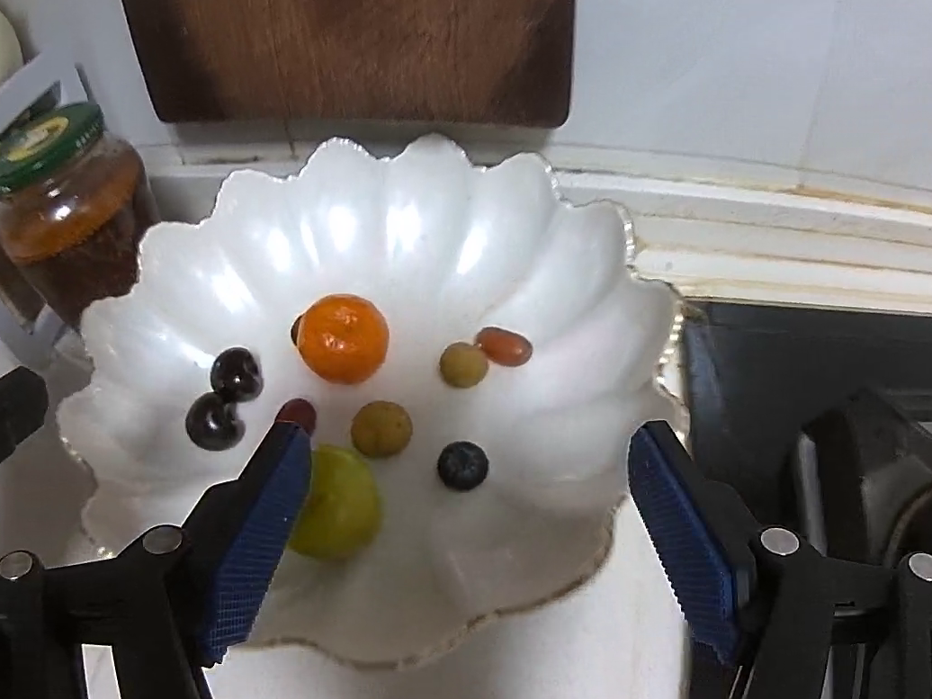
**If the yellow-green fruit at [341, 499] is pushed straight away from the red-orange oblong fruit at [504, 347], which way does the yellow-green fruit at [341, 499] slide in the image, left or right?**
left

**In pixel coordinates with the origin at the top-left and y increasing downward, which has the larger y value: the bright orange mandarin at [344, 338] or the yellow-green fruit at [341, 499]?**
the yellow-green fruit

